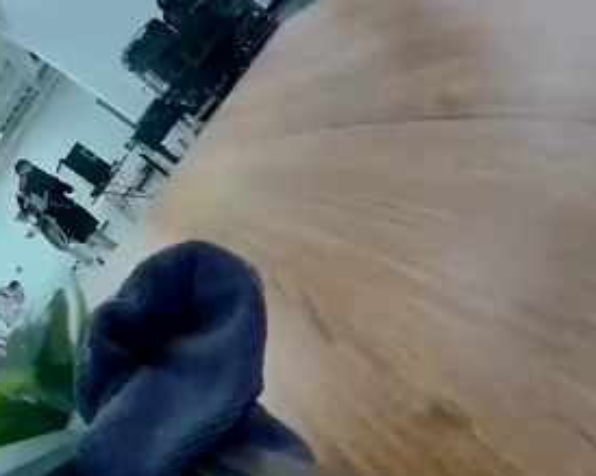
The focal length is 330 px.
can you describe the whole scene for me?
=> a tilted view shows a bunched dark blue cloth in front of a wood-grain surface, with something green at the lower left. in the background there's a bright room with a person in dark clothes and some dark furniture or equipment. the picture is fairly blurry.
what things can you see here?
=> dark blue cloth, wooden surface, something green, a person, dark furniture
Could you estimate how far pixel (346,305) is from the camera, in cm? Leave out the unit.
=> 22.8
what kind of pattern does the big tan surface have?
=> wood grain
